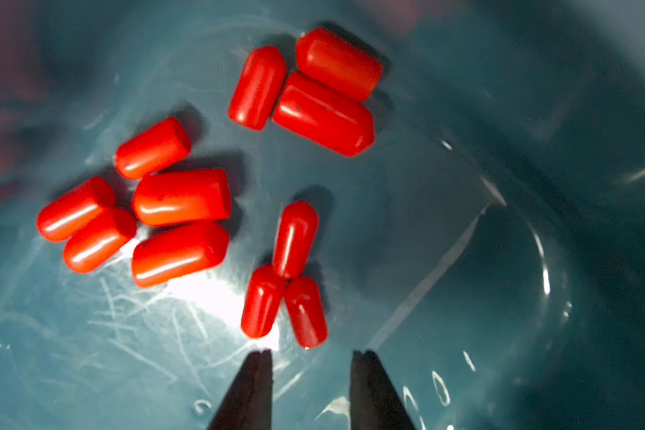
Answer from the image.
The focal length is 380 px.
What depth does the camera see the red cap at pixel (181,198) at, in meters? Leave out the unit. Answer: 0.093
The red cap at pixel (181,198) — how long is it, in meters? Leave out the unit. Answer: 0.023
